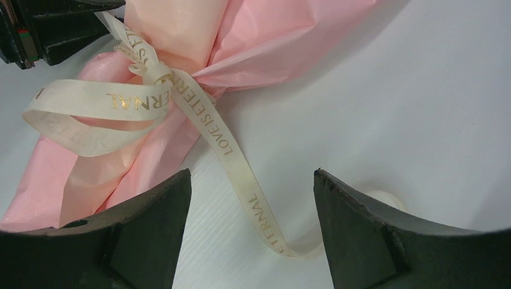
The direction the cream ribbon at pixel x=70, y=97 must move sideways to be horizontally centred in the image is right.
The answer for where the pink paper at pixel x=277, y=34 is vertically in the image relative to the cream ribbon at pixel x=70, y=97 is up.
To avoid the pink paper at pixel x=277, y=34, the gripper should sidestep left.
